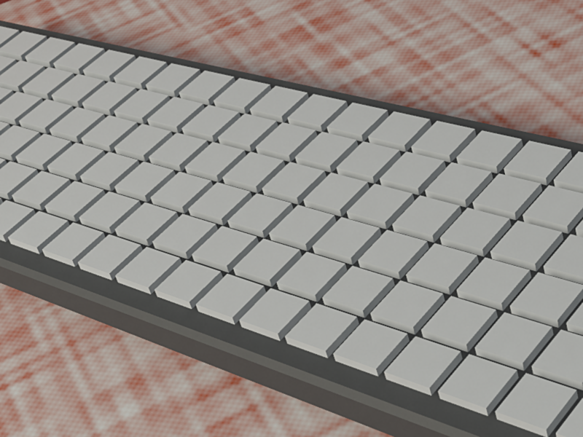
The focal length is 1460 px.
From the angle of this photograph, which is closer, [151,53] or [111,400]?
[111,400]

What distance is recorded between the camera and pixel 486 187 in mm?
475

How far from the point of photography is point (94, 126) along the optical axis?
0.575m

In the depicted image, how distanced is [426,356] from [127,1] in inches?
12.89

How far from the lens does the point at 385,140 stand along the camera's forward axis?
512 millimetres

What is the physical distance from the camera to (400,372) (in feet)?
1.369

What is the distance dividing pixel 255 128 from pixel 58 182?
7.7 cm

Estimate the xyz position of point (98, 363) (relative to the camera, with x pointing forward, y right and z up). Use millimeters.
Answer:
(483, -64, -48)

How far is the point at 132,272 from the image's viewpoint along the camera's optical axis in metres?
0.489

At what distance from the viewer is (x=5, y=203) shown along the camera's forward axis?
54.4 centimetres

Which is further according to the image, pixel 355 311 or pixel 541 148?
pixel 541 148

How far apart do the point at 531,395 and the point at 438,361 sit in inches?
1.24

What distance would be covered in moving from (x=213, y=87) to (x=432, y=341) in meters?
0.183

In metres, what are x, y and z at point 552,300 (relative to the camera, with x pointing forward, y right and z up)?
(0.424, 0.076, -0.024)

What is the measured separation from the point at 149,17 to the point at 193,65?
0.085 meters

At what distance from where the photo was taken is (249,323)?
452 mm

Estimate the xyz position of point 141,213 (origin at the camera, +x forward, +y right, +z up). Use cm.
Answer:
(51.5, -5.3, 0.2)

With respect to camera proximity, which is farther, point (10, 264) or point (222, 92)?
point (222, 92)

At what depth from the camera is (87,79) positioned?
1.981ft

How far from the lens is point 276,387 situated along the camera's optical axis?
445 mm

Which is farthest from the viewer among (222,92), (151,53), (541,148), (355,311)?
(151,53)

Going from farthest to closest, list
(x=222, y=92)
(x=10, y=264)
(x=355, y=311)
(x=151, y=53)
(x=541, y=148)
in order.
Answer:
(x=151, y=53), (x=222, y=92), (x=10, y=264), (x=541, y=148), (x=355, y=311)

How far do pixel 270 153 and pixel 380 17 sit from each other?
0.118 m
